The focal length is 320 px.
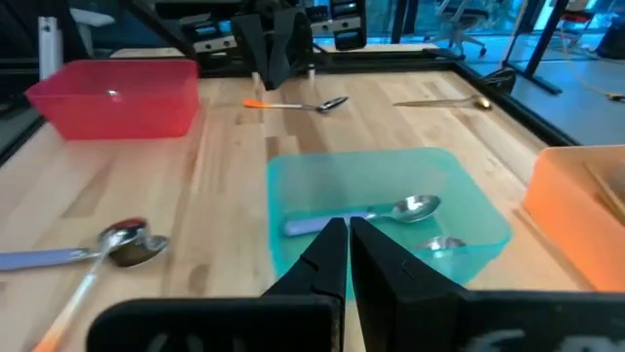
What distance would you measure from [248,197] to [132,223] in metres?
0.12

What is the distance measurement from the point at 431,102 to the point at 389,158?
0.30m

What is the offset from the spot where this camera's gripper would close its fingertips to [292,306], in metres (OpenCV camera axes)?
(-0.013, -0.004, -0.075)

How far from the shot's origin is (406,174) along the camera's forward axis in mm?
333

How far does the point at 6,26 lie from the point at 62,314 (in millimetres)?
2525

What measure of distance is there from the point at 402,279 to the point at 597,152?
40.2 cm

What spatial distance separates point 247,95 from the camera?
0.56 meters

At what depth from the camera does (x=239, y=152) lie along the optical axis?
423 millimetres

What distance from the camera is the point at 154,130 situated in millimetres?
429

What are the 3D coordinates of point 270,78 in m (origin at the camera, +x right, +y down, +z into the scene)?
(-0.041, -0.085, 0.275)

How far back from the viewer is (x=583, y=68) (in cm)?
317.3

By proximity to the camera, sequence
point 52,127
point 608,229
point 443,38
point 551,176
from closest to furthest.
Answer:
point 608,229 < point 551,176 < point 52,127 < point 443,38

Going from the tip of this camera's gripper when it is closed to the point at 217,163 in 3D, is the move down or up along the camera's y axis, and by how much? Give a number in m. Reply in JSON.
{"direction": "up", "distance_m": 0.035}

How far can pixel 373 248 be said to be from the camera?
7.8 cm

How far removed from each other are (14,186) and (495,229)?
49.9 centimetres

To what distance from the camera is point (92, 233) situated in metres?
0.31

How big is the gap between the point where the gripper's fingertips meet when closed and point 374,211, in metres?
0.24

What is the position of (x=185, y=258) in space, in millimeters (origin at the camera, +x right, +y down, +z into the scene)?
(-123, 75, 291)

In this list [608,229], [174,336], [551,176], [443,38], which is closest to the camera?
[174,336]

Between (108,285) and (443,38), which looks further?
(443,38)

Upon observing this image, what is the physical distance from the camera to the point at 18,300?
25.3 centimetres

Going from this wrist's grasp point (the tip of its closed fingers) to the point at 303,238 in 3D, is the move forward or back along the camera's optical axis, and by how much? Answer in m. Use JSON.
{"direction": "forward", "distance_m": 0.205}

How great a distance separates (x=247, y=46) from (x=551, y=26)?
3534 millimetres

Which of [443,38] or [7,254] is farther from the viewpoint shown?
[443,38]

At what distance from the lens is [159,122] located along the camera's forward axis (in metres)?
0.42

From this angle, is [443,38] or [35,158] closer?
[35,158]

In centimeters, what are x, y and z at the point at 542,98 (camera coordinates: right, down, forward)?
(186.5, -65.3, 262.1)
